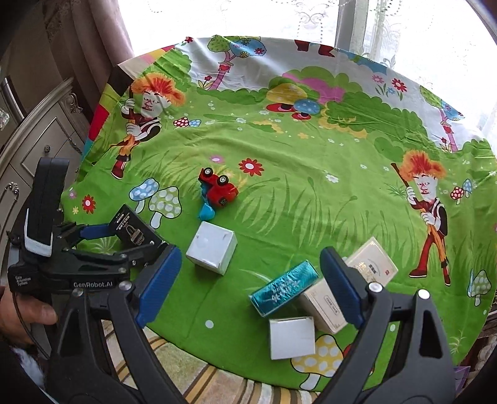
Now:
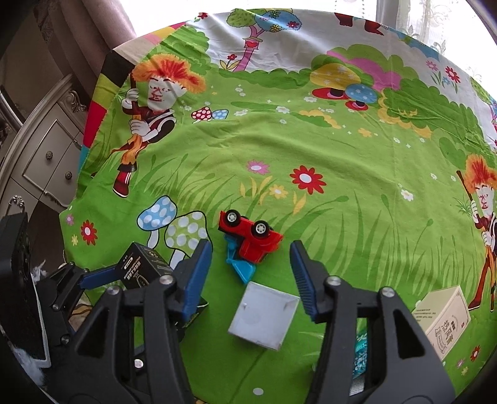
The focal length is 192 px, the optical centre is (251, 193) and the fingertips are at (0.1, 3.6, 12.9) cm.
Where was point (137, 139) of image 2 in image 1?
[131, 138]
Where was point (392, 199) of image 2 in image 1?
[317, 180]
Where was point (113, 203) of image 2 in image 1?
[110, 182]
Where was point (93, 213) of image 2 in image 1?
[94, 189]
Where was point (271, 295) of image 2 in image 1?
[216, 229]
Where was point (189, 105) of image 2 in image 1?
[172, 115]
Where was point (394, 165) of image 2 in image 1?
[324, 158]
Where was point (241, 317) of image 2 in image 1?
[195, 243]
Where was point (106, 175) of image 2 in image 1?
[106, 162]
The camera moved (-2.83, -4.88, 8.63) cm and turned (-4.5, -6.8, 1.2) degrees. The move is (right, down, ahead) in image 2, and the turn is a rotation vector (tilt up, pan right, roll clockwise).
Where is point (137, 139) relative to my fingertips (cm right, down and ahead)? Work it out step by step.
Same point in image 1: (131, 138)
Lens distortion: too large to triangulate
Depth by eye ≈ 26.2 cm
Right of the camera ≈ -18.5 cm
Down from the camera ≈ -8.7 cm
Offset = (right, down, depth) − fingertips = (-18.5, -8.7, 26.2) − (0.1, 3.6, 12.9) = (-18.6, -12.3, 13.3) cm
Between the fingers? no
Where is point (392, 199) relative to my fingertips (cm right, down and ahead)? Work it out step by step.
Same point in image 1: (317, 180)
Lens distortion: too large to triangulate
Depth by eye ≈ 17.1 cm
Right of the camera ≈ 15.7 cm
Down from the camera ≈ 0.7 cm
Offset = (right, down, depth) − fingertips = (15.7, 0.7, 17.1) − (0.1, 3.6, 12.9) = (15.6, -2.9, 4.2) cm
Between the fingers? no
